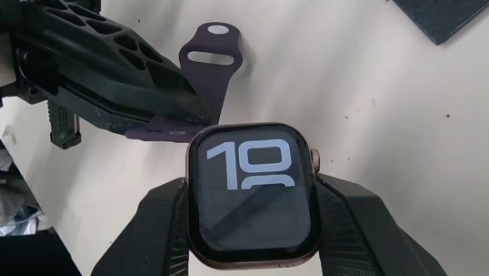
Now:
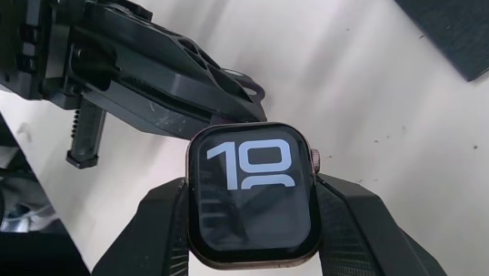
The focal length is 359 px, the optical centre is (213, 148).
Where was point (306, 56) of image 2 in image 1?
[271, 31]
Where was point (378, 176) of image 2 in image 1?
[349, 154]
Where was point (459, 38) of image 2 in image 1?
out of view
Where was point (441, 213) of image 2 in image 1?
[414, 189]
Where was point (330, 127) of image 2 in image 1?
[299, 105]
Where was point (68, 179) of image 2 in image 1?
[52, 178]
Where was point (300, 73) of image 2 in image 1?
[266, 50]
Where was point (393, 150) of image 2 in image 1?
[362, 125]
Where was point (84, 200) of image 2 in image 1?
[68, 198]
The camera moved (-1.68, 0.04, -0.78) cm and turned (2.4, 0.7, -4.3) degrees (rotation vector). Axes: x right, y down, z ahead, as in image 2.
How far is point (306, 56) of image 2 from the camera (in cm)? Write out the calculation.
In image 1: (271, 31)
Lens distortion: small
Without the rotation = (271, 31) rotated by (-2.4, -0.7, 4.3) degrees = (274, 52)
Parallax in x = 274 - 306 = -32 px
Pixels from centre = 274 - 213 = 61 px
Depth = (focal length × move right - pixels from centre × move ahead) / parallax = (359 × (-1.68) - 61 × (-0.78)) / (-32) = (-603.12 - (-47.58)) / (-32) = -555.54 / (-32) = 17.4 cm
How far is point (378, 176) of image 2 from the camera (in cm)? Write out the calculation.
In image 1: (349, 154)
Lens distortion: small
Without the rotation = (349, 154) rotated by (-2.4, -0.7, 4.3) degrees = (343, 179)
Parallax in x = 343 - 378 = -35 px
Pixels from centre = 343 - 213 = 130 px
Depth = (focal length × move right - pixels from centre × move ahead) / parallax = (359 × (-1.68) - 130 × (-0.78)) / (-35) = (-603.12 - (-101.4)) / (-35) = -501.72 / (-35) = 14.3 cm
